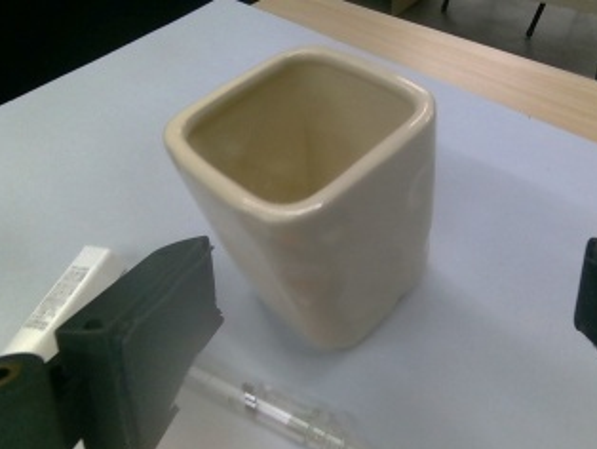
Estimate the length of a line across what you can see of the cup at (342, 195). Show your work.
Actual size ≈ 12.0 cm
Endpoints: (263, 66), (402, 294)
Apparent size = √((402 - 263)² + (294 - 66)²) = 267 px
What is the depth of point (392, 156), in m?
0.13
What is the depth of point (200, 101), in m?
0.16
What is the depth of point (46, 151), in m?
0.34
